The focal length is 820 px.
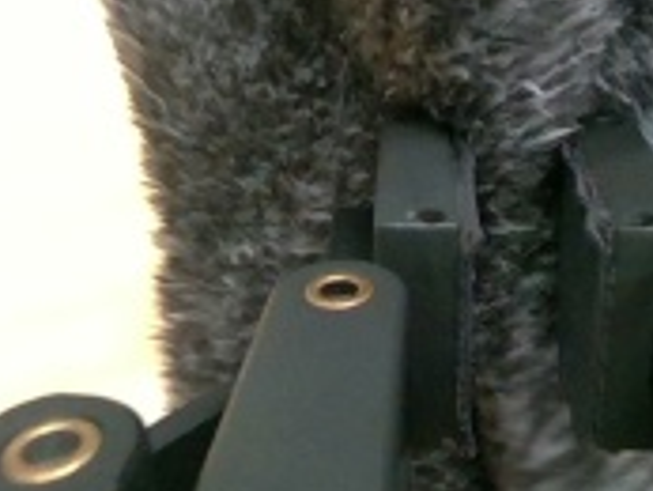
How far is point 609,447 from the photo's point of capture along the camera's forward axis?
84mm

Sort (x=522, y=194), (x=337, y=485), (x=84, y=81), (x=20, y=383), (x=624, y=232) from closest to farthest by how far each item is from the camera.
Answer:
(x=337, y=485) < (x=624, y=232) < (x=522, y=194) < (x=20, y=383) < (x=84, y=81)

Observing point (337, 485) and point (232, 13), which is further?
point (232, 13)

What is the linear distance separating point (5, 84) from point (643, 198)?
0.723 feet

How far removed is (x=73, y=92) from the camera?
0.256 m

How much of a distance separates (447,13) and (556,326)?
40mm

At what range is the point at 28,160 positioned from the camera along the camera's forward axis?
244 millimetres

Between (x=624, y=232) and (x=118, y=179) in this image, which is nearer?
(x=624, y=232)

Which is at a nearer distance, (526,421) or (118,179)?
(526,421)

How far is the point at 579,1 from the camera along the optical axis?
0.091 m

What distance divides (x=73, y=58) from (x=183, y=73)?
0.542 ft

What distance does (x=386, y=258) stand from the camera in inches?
3.29

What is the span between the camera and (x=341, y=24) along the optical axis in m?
0.105

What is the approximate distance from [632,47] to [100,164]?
17.6cm

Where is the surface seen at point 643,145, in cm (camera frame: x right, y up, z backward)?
(3.8, 1.2, -9.4)

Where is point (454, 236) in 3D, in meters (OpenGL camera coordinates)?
(0.013, 0.001, -0.081)

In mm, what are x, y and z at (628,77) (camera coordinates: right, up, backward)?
(39, 22, -102)

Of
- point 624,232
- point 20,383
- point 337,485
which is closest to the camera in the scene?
point 337,485

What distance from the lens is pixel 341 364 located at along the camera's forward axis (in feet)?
0.219

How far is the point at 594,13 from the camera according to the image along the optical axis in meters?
0.092

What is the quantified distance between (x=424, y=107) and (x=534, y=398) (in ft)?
0.125

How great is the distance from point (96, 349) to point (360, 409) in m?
0.166

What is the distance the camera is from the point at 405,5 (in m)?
0.094
